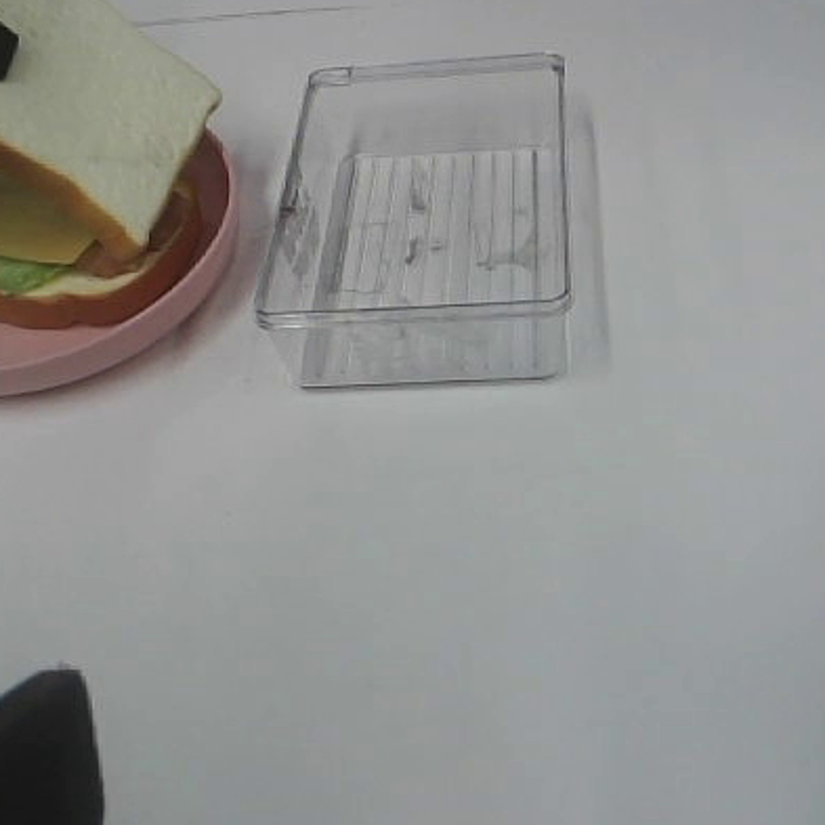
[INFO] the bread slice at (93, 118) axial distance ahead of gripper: 39.6 cm
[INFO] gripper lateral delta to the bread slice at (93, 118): left: 16.2 cm
